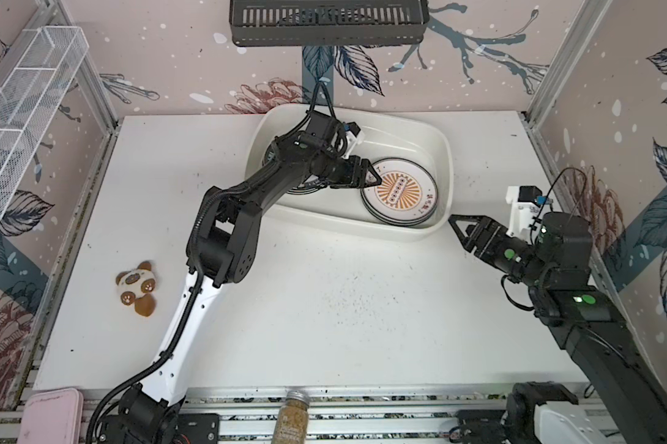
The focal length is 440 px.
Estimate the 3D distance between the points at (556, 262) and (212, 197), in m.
0.496
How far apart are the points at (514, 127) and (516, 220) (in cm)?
58.6
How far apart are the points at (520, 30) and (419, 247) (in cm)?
57.9
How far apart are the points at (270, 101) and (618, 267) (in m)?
0.907
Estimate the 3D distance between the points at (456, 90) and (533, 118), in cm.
23.9
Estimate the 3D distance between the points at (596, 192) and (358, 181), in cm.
55.5
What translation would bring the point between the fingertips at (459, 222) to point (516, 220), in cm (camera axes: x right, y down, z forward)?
6.1, -1.7, -9.0
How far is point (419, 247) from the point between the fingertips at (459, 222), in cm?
18.6
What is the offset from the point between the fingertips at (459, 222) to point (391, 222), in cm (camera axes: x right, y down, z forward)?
-8.5, 2.7, 18.2
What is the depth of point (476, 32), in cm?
108.1
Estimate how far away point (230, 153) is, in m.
1.167
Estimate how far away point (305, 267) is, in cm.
95.5
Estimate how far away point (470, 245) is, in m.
0.727
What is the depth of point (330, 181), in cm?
95.0
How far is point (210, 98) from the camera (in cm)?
123.4
